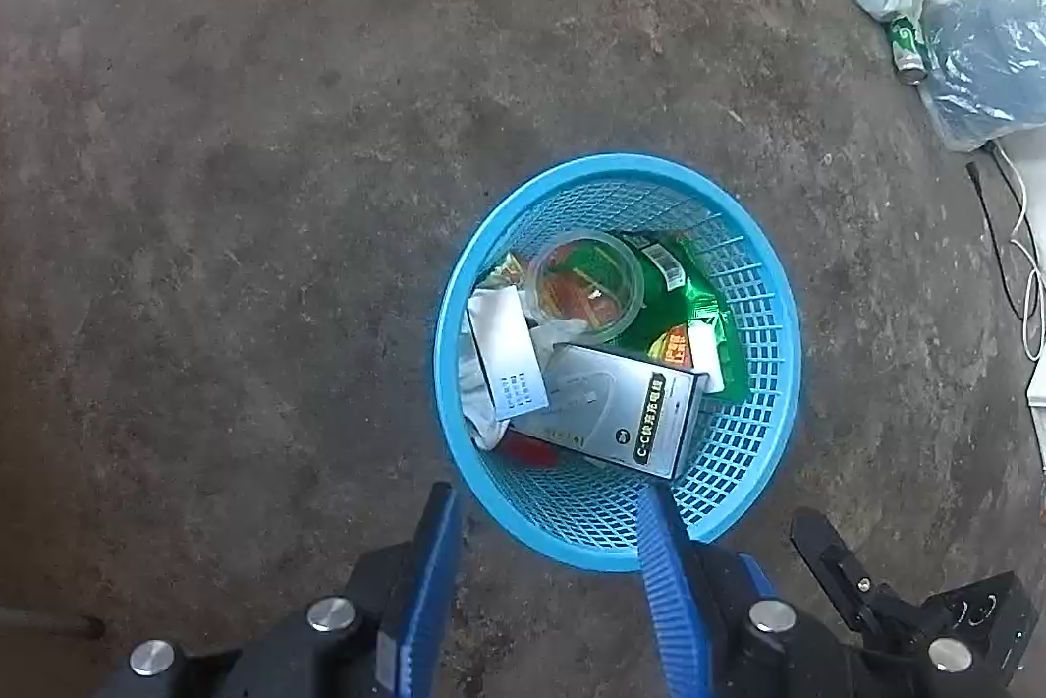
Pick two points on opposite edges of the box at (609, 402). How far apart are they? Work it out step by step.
Real span ≈ 7.7 cm
Edge pixels: (596, 457), (622, 354)
Apparent span = √((622 - 596)² + (457 - 354)²) = 106 px
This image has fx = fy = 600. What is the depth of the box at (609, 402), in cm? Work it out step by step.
Depth = focal length × real span / apparent span = 600 × 7.7 / 106 = 43.6 cm
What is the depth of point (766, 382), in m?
0.417
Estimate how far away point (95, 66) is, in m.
0.387
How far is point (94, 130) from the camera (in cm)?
39.3
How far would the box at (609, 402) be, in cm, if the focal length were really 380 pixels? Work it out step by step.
Depth = focal length × real span / apparent span = 380 × 7.7 / 106 = 27.6 cm
